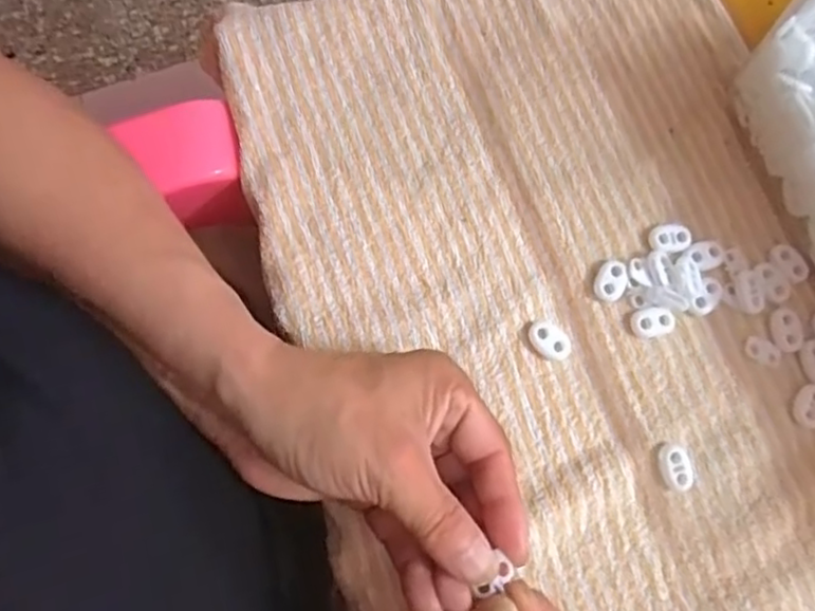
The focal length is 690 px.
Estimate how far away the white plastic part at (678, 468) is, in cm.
33.6
